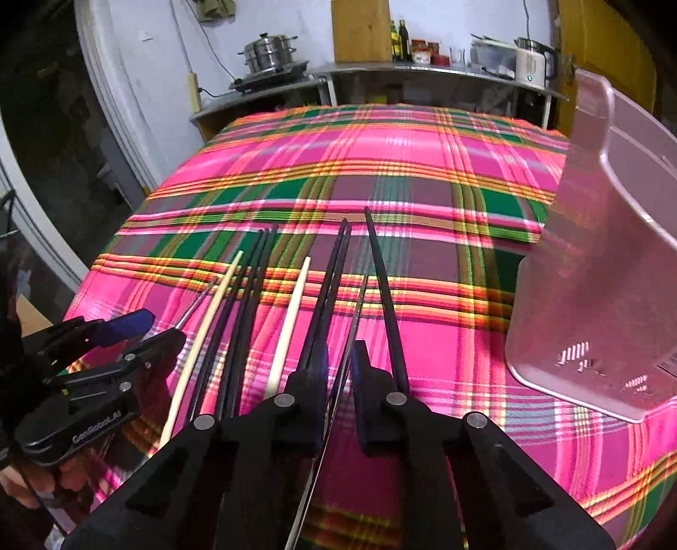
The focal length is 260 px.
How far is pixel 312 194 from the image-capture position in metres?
0.229

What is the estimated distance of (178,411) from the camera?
4.99 inches

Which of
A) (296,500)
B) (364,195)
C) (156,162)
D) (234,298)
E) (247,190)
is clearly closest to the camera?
(296,500)

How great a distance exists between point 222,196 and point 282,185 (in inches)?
3.05

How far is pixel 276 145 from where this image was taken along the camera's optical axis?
13.16 inches

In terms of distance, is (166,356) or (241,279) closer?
(166,356)

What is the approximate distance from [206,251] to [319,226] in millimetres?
103

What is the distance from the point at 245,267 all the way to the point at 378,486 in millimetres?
168

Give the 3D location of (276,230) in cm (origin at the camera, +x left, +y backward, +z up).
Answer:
(4.9, -20.9, 4.4)

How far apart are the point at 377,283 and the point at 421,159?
164 mm

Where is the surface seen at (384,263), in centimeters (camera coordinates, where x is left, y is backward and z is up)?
(-3.2, -16.8, 1.3)

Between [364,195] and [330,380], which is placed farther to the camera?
[364,195]

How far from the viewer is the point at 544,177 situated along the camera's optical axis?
0.691 ft

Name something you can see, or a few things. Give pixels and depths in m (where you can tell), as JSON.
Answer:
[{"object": "black chopstick", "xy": [385, 288], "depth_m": 0.157}, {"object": "pink utensil basket", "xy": [593, 275]}]

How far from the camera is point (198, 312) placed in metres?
0.171

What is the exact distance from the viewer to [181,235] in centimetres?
23.8

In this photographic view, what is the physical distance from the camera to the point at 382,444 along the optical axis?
0.212ft

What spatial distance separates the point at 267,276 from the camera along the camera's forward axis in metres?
0.181
